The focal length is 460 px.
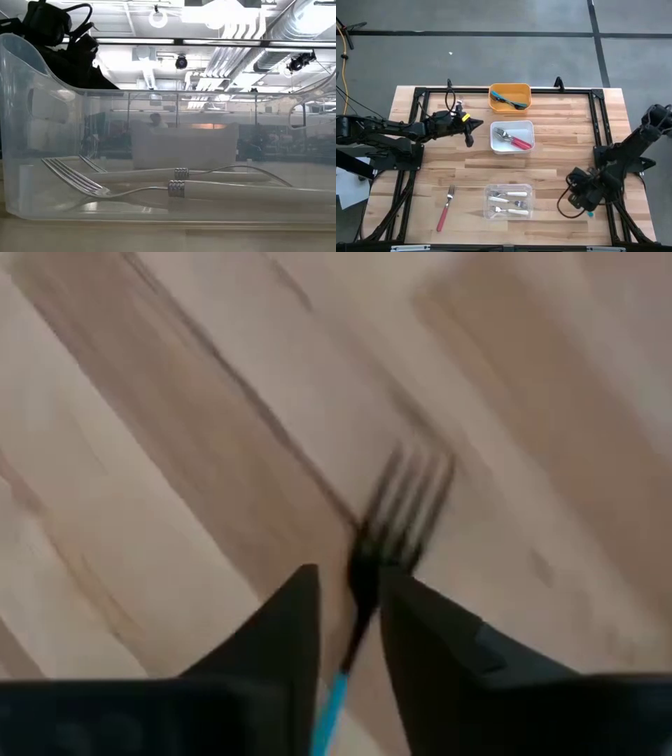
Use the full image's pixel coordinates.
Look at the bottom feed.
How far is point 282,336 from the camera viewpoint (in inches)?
5.94

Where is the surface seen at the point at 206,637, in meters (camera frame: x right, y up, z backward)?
(-0.048, -0.049, -0.163)

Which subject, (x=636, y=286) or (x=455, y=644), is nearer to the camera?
(x=455, y=644)

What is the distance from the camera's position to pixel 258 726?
39mm

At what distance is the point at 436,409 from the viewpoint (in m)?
0.149

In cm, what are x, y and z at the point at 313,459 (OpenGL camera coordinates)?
(-0.8, 1.5, -15.4)

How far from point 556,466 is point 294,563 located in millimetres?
91

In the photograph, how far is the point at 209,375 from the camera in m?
0.154

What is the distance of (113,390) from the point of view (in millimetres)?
157

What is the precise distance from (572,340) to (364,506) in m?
0.082

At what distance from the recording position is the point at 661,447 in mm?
145

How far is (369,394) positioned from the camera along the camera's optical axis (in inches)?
5.92

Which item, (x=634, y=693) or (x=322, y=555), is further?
(x=322, y=555)

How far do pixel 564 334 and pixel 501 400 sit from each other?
2.7cm

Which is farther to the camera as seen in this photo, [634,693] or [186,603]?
[186,603]

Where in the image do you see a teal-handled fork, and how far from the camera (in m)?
(393, 525), 0.154 m

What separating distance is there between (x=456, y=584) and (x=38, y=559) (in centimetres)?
15.4

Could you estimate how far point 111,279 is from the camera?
6.04 inches
